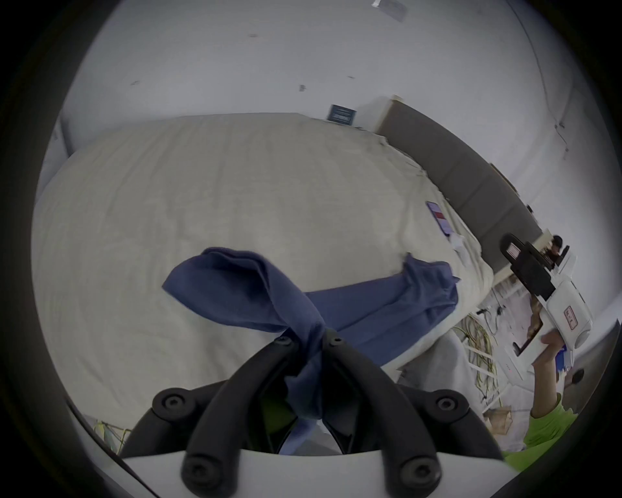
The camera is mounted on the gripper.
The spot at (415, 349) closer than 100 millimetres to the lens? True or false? False.
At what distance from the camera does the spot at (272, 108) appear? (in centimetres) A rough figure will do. 84 centimetres.
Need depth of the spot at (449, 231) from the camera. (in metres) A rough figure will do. 0.58 metres.
